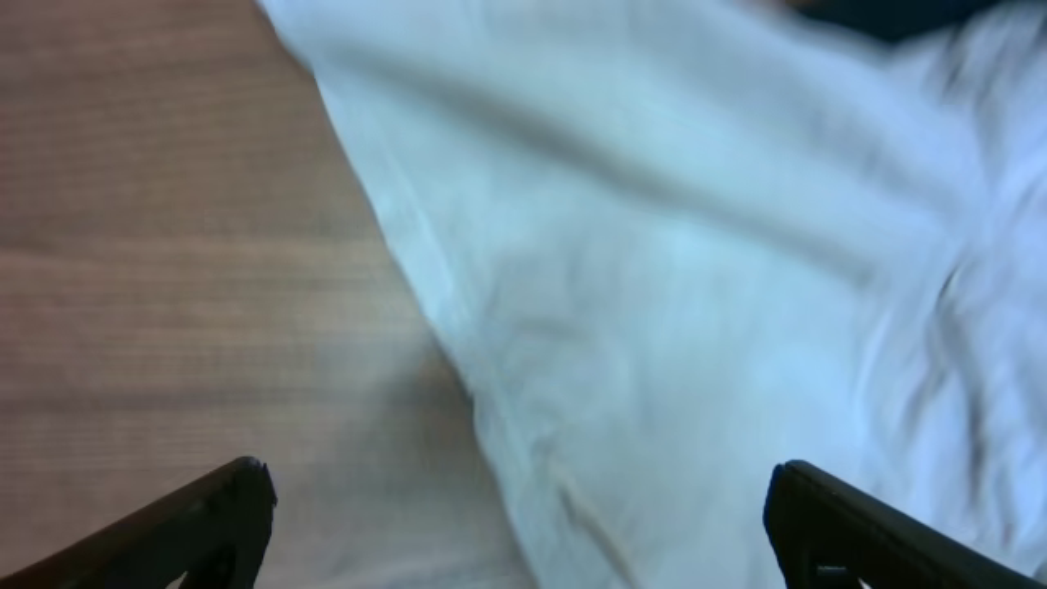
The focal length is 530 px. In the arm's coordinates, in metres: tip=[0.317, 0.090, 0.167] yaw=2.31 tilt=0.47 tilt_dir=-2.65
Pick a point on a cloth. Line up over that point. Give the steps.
Cloth: pixel (707, 195)
Spot straight below the gripper: (476, 369)
Offset right in the picture ~ 0.125 m
Offset up in the picture ~ 0.094 m
Picture right, in the arm's axes = (cos(yaw), sin(yaw)) = (cos(2.31), sin(2.31)) = (-0.674, 0.739)
Picture up, in the arm's axes = (-sin(yaw), cos(yaw)) = (-0.739, -0.674)
Move = offset right * picture right + offset up * picture up = 0.125 * (-0.674, 0.739) + 0.094 * (-0.739, -0.674) = (-0.154, 0.029) m
New position = tip + move = (0.317, 0.090) + (-0.154, 0.029) = (0.163, 0.119) m
Length of the move = sqrt((-0.154)**2 + 0.029**2) = 0.157 m
Already lined up (within 0.02 m)? 0.157 >= 0.02, so no
